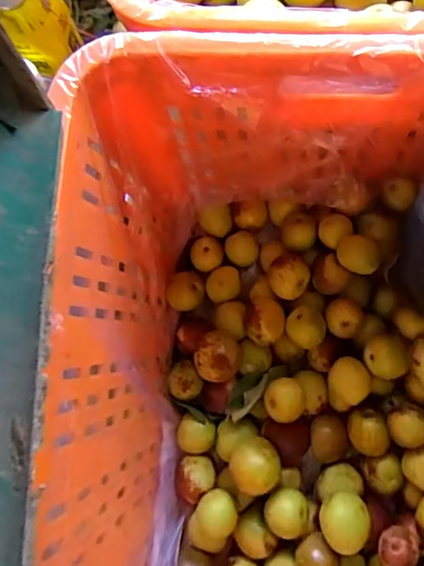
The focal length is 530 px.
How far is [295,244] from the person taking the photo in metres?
0.51

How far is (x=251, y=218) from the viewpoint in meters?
0.53

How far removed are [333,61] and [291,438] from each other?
33.4cm

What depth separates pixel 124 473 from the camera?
1.490ft

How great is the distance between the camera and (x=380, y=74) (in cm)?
32.1

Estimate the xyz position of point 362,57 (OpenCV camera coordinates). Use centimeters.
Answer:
(9.8, -14.6, 31.0)

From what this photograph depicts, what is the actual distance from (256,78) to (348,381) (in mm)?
282

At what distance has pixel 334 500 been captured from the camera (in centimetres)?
47.2

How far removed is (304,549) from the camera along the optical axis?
484 millimetres

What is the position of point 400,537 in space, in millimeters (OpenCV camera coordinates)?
(160, 203, 475)

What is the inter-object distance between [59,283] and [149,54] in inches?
6.04

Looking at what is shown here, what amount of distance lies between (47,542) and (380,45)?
0.35 meters

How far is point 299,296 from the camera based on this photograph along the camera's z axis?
0.51m

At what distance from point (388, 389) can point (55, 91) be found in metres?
0.38

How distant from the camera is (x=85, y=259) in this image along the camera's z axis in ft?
1.17

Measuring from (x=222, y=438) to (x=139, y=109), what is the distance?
0.998ft

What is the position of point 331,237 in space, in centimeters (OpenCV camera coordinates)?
(11.4, -4.6, 49.0)

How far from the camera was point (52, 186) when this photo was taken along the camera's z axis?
0.22m
